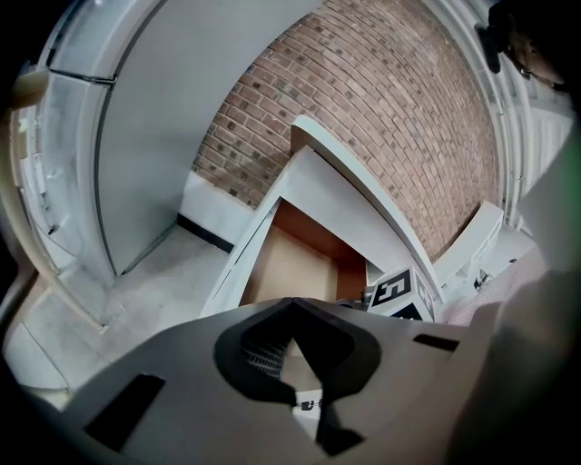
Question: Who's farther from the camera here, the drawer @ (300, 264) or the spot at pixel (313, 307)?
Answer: The drawer @ (300, 264)

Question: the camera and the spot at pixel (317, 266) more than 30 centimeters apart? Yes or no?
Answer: Yes

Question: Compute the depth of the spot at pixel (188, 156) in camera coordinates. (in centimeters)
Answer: 50.0 centimeters

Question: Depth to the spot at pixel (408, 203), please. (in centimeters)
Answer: 77.1 centimeters

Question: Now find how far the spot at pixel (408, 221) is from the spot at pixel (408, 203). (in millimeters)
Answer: 147 millimeters

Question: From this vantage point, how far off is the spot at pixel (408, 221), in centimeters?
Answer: 84.3 centimeters

